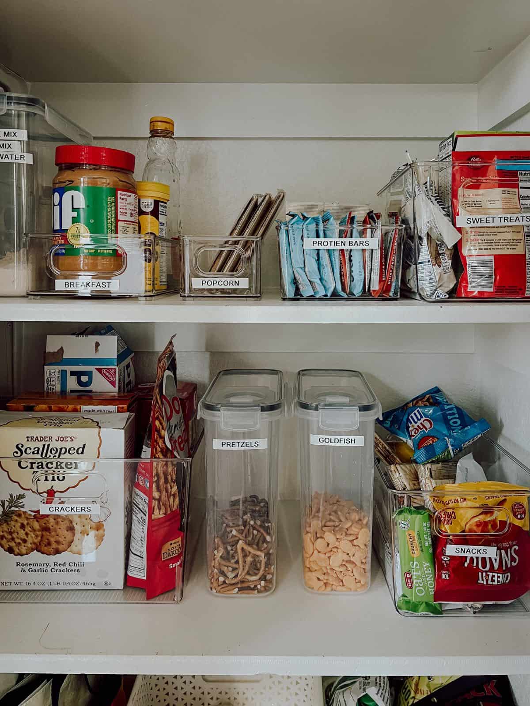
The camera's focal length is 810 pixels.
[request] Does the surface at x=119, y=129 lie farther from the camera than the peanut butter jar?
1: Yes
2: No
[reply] 1: Yes
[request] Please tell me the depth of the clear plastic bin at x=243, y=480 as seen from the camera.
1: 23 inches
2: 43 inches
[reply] 2: 43 inches
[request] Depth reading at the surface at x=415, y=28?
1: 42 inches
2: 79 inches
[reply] 1: 42 inches
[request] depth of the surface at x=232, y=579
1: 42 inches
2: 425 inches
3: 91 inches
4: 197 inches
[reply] 1: 42 inches
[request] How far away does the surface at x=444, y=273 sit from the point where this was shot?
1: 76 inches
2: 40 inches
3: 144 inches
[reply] 2: 40 inches
